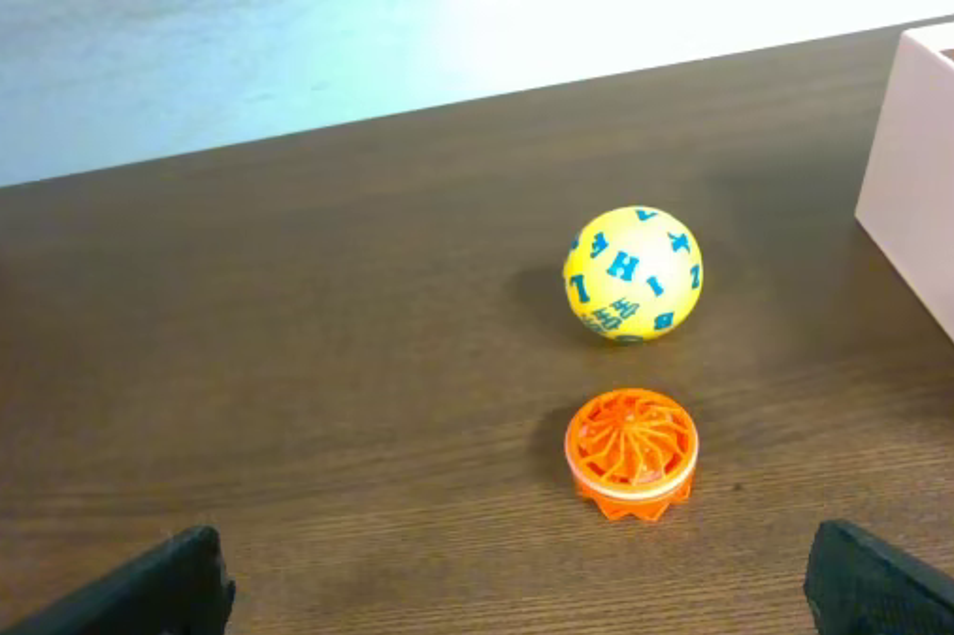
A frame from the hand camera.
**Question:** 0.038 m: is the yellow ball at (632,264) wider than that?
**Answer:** Yes.

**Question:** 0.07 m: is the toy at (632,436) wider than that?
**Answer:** No.

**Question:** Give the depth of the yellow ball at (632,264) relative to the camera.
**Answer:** 26.8 cm.

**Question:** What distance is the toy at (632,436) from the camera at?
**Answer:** 24.2 cm.

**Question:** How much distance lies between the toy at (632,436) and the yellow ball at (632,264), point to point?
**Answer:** 7.6 cm.

